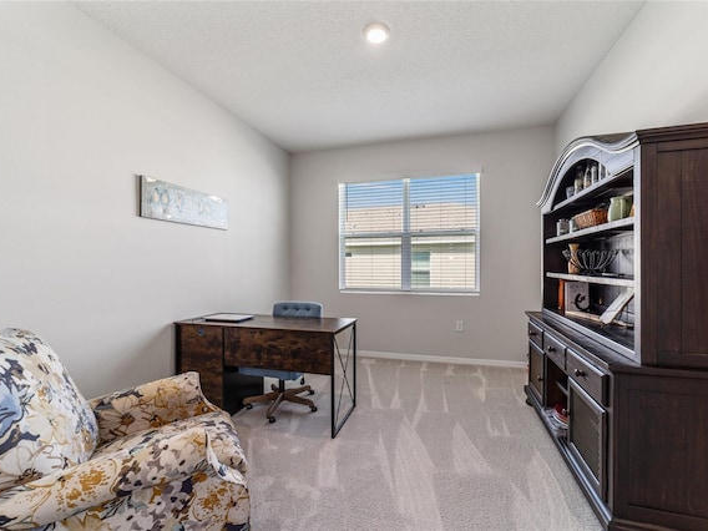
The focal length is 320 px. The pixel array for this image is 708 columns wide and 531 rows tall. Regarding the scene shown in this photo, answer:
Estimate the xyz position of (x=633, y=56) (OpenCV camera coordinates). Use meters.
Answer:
(1.82, -1.36, 1.99)

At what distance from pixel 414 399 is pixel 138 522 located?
2.23 metres

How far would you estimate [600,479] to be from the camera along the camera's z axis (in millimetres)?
1450

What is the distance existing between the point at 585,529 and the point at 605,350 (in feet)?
2.72

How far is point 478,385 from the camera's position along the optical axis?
3.15 metres

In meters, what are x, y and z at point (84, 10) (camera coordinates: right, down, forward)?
(-1.68, -1.59, 2.09)

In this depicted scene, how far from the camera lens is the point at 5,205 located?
1.76 meters

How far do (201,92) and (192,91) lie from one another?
0.33 ft

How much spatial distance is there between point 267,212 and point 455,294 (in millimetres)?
2548

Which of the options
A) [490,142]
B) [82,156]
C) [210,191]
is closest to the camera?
[82,156]

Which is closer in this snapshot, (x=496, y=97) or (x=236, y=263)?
(x=496, y=97)

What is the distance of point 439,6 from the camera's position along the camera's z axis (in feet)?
6.29

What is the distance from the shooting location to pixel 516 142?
3.64m

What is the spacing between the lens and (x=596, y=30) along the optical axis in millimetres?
2066

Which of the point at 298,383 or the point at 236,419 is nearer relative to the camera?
the point at 236,419

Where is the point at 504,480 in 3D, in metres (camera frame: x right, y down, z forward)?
(0.86, 1.23, 1.78)

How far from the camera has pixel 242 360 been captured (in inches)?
101

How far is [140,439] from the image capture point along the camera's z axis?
1460mm

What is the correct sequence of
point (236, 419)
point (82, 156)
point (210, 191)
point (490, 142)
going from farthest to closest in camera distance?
point (490, 142) → point (210, 191) → point (236, 419) → point (82, 156)

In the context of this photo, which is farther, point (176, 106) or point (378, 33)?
point (176, 106)

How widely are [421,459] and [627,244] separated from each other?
1.90 metres

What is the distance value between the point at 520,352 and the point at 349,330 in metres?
2.06

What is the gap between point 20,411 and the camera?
3.74 ft
